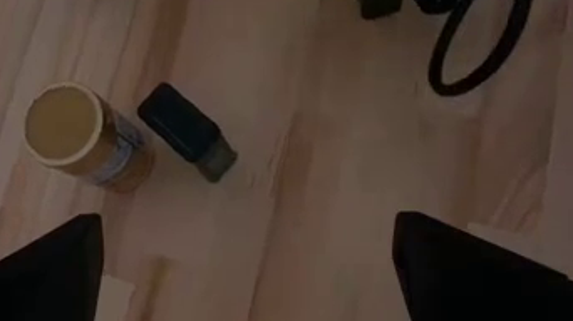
Q1. Which is closer to the camera if you compare the surface at 77,258 and the surface at 409,35?
A1. surface at 77,258

Q2. Tell me the distance between the surface at 252,281 and the surface at 262,17. (Unit: cm) No need to be exact. Leave out the unit.
A2. 22

Q3. Distance from camera: which is greater, the surface at 262,17 or the surface at 170,132?
A3. surface at 262,17

Q4. What's the z-distance of the surface at 252,281 from the camera? (Unit: cm) No need to be exact. Leave out the unit.
A4. 42

